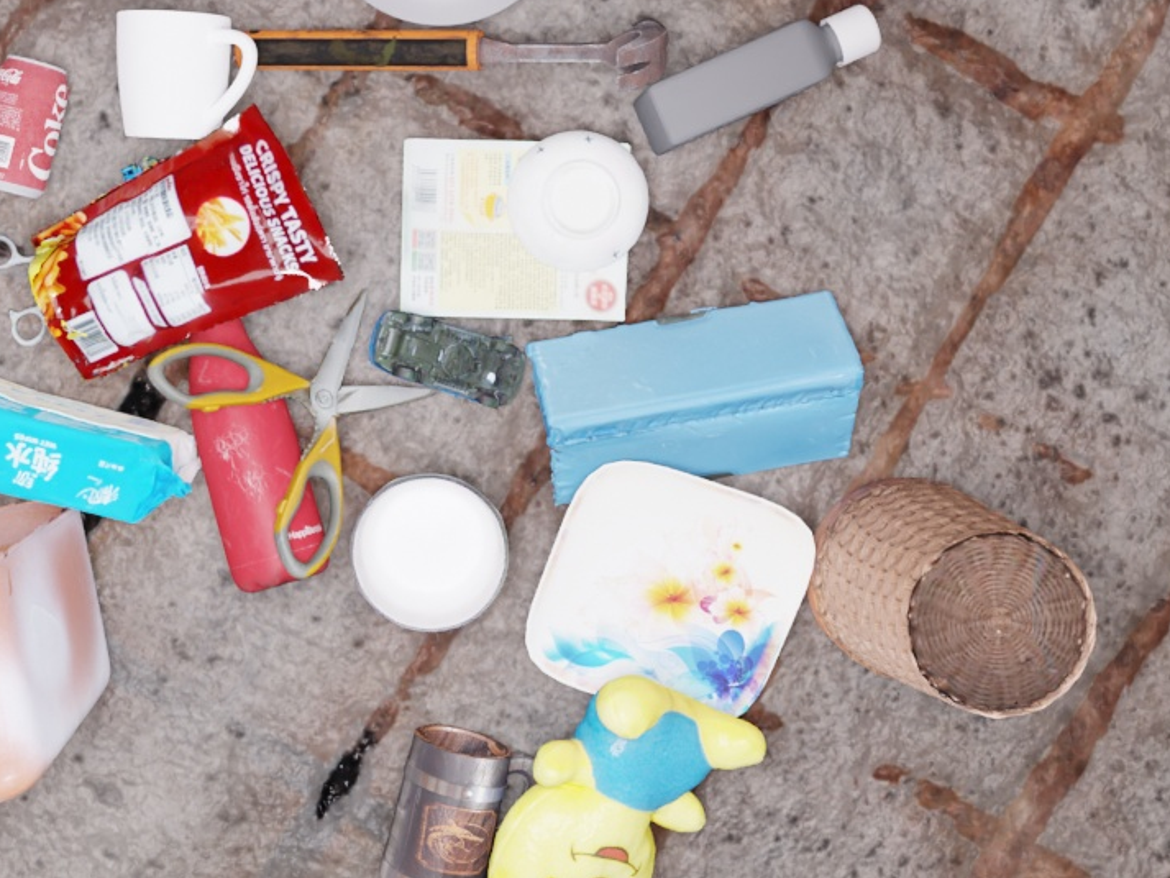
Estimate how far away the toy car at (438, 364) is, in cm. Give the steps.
Opposite edges: (372, 334), (524, 379)
True size across the line of sight: about 11.7 cm
Size in pixels = sqrt((524 - 372)^2 + (379 - 334)^2) = 159 px
Focal length: about 1510 px
Distance = focal length * true size / size in pixels = 1510 * 11.7 / 159 = 111.1 cm
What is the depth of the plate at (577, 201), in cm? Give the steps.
Opposite edges: (506, 200), (648, 200)
True size across the line of sight: about 10.4 cm
Size in pixels = 648 - 506 = 142 px
Distance = focal length * true size / size in pixels = 1510 * 10.4 / 142 = 110.6 cm
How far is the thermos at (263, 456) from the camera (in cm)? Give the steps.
Opposite edges: (218, 325), (291, 581)
True size across the line of sight: about 19.6 cm
Size in pixels = sqrt((291 - 218)^2 + (581 - 325)^2) = 266 px
Distance = focal length * true size / size in pixels = 1510 * 19.6 / 266 = 111.3 cm
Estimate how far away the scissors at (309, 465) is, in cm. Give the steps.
Opposite edges: (195, 341), (303, 580)
True size across the line of sight: about 18.8 cm
Size in pixels = sqrt((303 - 195)^2 + (580 - 341)^2) = 262 px
Distance = focal length * true size / size in pixels = 1510 * 18.8 / 262 = 108.4 cm
